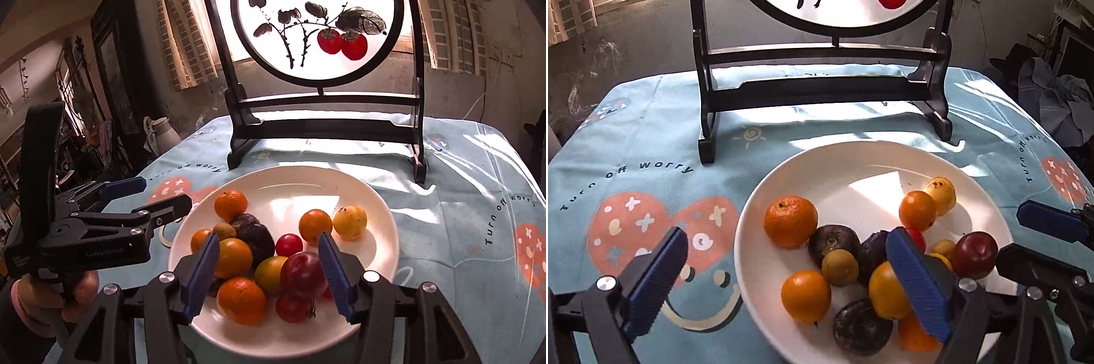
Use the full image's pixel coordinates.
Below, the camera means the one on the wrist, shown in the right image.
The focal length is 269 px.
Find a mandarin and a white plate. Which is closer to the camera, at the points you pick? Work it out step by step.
Mandarin: at (790, 221), depth: about 20.5 cm
White plate: at (855, 165), depth: about 28.9 cm
Depths: 20.5 < 28.9
Closer: mandarin
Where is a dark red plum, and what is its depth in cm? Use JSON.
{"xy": [974, 254], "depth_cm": 14.8}
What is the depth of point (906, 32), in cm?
90.9
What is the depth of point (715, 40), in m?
0.875
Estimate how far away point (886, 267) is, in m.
0.151
